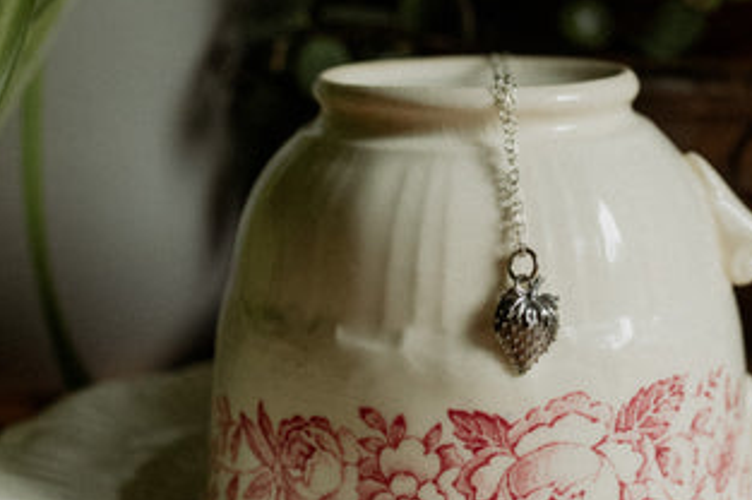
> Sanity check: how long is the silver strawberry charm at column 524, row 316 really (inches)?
0.7 inches.
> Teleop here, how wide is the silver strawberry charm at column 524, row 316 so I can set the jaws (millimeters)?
9 millimeters.
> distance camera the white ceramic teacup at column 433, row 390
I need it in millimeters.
313 millimeters.
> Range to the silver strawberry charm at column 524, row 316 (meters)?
0.310 meters.
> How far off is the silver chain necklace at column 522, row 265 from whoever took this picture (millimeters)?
317 millimeters.
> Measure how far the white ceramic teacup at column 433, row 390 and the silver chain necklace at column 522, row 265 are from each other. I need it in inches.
0.9 inches.
